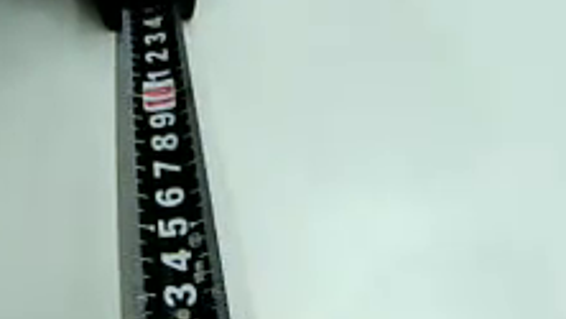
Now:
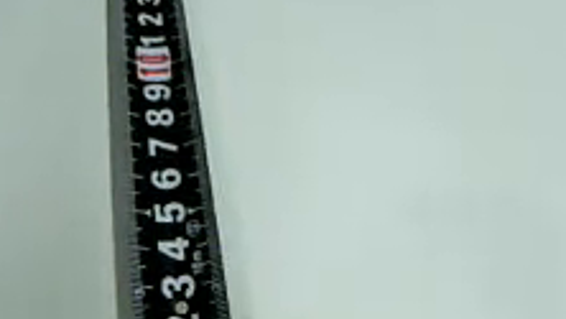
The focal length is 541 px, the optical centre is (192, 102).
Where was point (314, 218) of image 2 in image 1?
out of view
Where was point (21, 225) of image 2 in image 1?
out of view
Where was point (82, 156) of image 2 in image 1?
out of view
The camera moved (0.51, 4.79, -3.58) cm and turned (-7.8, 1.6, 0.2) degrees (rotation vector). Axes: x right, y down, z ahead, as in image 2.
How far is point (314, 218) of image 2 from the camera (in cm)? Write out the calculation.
Same point in image 1: out of view, so can't triangulate
Depth ≈ 14.8 cm
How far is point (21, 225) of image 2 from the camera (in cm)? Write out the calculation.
Same point in image 1: out of view, so can't triangulate
Depth ≈ 14.9 cm
